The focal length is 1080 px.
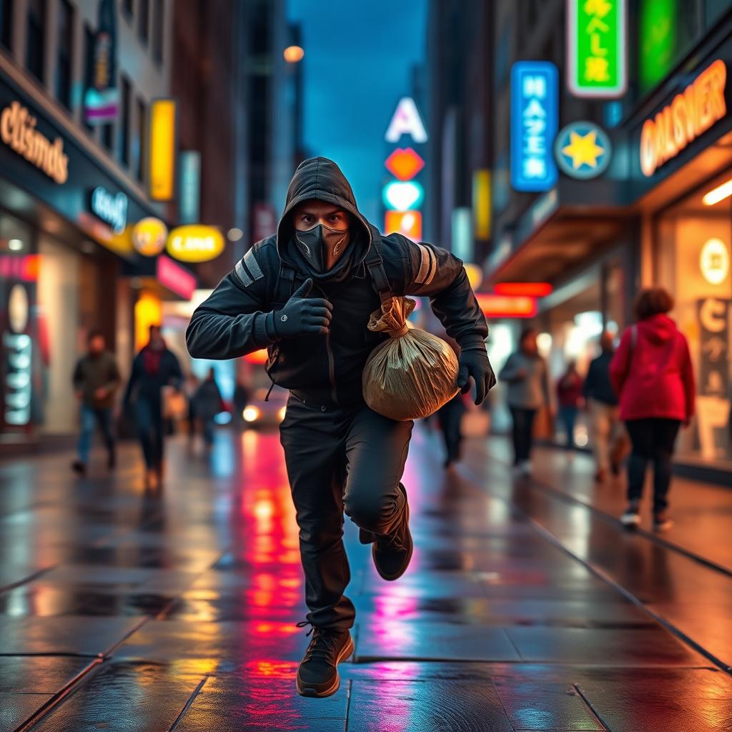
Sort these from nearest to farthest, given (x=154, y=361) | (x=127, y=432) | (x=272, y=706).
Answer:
(x=272, y=706) < (x=154, y=361) < (x=127, y=432)

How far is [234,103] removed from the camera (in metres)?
52.7

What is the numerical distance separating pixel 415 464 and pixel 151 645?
40.1 feet

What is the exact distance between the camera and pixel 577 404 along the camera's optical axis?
789 inches

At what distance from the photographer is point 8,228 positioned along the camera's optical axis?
17.1 metres

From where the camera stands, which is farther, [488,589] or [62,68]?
[62,68]

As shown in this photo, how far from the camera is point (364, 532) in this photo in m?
4.23

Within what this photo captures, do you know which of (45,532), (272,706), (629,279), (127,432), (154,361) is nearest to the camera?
(272,706)

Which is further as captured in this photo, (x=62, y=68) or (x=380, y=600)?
(x=62, y=68)

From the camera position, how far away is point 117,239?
74.3ft

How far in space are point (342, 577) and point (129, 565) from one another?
3.12m

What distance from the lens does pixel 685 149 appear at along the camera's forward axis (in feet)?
40.8

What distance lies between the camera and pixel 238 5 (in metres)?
56.8

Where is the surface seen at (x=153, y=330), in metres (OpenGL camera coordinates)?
(-2.61, 0.43, -13.28)

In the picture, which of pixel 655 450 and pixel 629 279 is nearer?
pixel 655 450

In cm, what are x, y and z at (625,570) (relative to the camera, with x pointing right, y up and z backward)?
(166, -131, -695)

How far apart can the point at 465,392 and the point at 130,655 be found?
184 centimetres

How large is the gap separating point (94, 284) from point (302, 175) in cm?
2009

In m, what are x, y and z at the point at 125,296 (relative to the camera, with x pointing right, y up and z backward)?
(-5.57, 1.61, -25.09)

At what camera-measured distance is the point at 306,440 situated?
4.14 metres

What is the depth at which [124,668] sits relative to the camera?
4352 millimetres

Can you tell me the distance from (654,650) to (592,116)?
15.8 m

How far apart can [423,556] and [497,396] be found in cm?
2777
